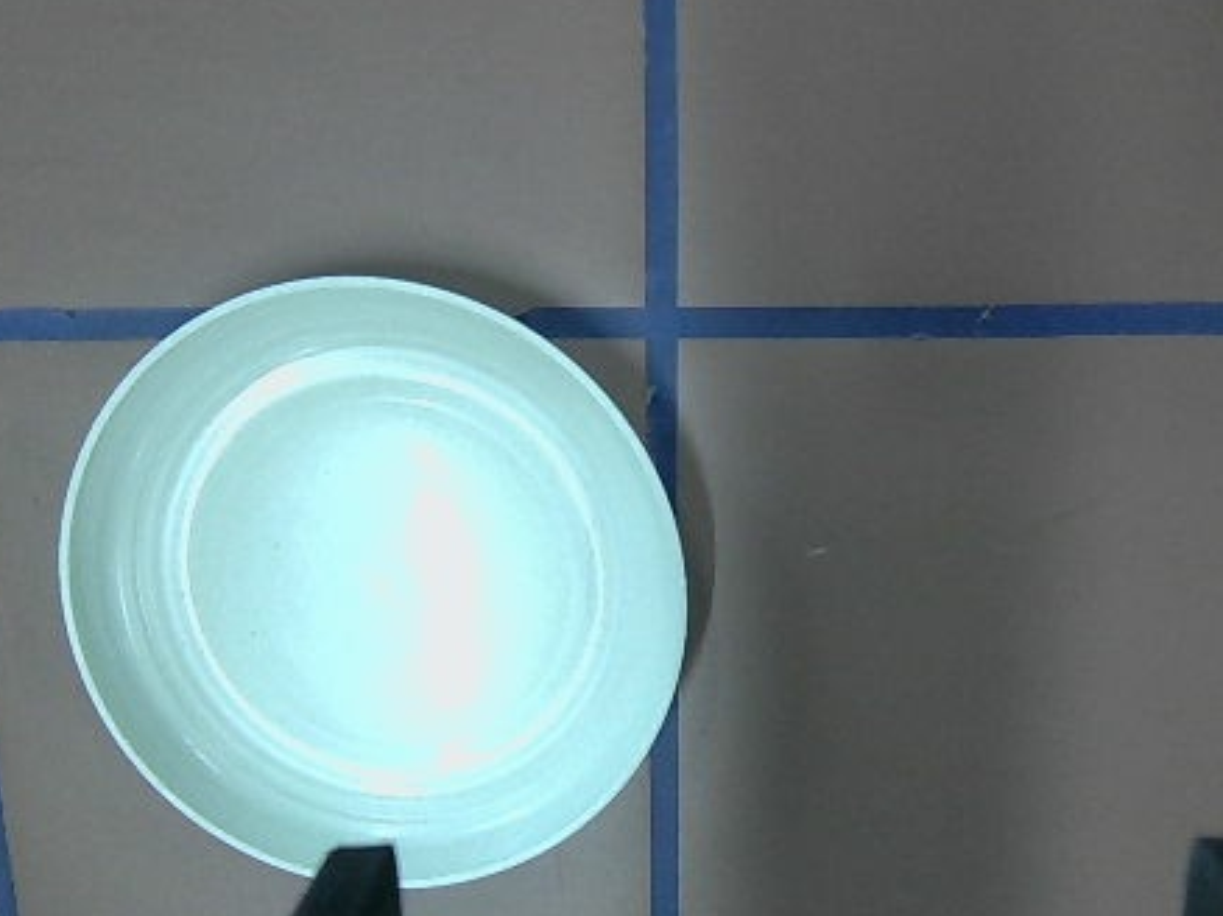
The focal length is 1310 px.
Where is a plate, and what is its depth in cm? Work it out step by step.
Position in the image: (372, 576)
Edges: (59, 546), (684, 612)
Apparent size = √((684 − 59)² + (612 − 546)²) = 628 px
Physical size ≈ 19.6 cm
Distance from the camera = focal length × physical size ÷ apparent size = 1310 × 19.6 ÷ 628 = 40.9 cm
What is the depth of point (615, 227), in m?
0.40
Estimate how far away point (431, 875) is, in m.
0.43
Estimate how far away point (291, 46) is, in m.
0.39
